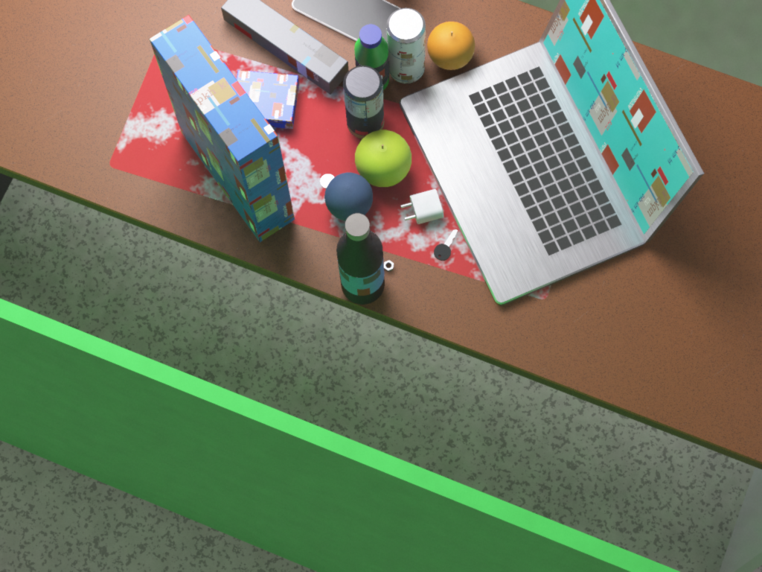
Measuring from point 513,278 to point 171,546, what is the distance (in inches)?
42.24

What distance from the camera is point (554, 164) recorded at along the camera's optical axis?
219.2cm

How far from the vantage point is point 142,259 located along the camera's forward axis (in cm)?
308.6

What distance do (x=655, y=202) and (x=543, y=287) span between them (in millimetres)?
191

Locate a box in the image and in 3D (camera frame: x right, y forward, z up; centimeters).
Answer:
(286, 42), at (-13.3, 223.0, 34.6)

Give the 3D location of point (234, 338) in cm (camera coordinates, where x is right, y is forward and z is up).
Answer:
(-28.3, 303.2, -10.1)

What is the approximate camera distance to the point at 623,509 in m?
2.914

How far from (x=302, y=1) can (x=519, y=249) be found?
1.608 feet

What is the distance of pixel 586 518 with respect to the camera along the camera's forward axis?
9.548 ft

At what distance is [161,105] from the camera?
2246mm

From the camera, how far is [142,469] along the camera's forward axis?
253.7 cm

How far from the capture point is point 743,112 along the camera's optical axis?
2226 mm

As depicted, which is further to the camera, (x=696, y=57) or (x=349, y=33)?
(x=696, y=57)

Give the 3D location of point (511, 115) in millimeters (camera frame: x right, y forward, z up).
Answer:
(184, 2216, 240)

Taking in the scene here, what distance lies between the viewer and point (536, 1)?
2.817m

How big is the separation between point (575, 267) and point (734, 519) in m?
0.966

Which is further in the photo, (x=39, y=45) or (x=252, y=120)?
(x=39, y=45)

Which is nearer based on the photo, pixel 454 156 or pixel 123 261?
pixel 454 156
